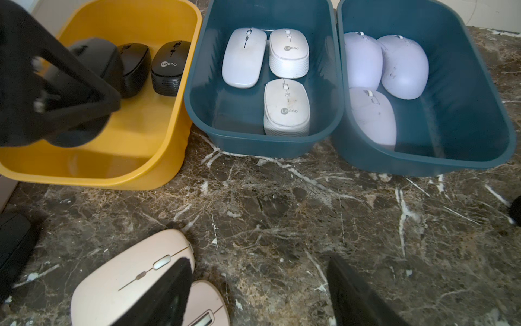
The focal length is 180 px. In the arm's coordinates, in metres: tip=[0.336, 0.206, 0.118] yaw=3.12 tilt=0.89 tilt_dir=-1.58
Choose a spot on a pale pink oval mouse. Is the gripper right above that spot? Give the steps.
Pale pink oval mouse: at (126, 276)
Spot straight below the gripper: (260, 259)
Error right in the image: about -0.119 m
Error up in the image: about -0.014 m
Image right, in the arm's axes = (cos(yaw), sin(yaw)) = (cos(3.12), sin(3.12)) = (-1.000, 0.022)
Image up, in the arm's axes = (-sin(yaw), cos(yaw)) = (-0.022, -1.000)
Move = error right * image right + error up * image up = -0.119 * (-1.000, 0.022) + (-0.014) * (-0.022, -1.000) = (0.119, 0.011) m
Goal = tip + move = (0.336, 0.206) + (0.119, 0.011) = (0.455, 0.217) m
Distance to move = sqrt(0.119^2 + 0.011^2) = 0.120 m
Lined up (within 0.02 m)? 0.120 >= 0.02, so no
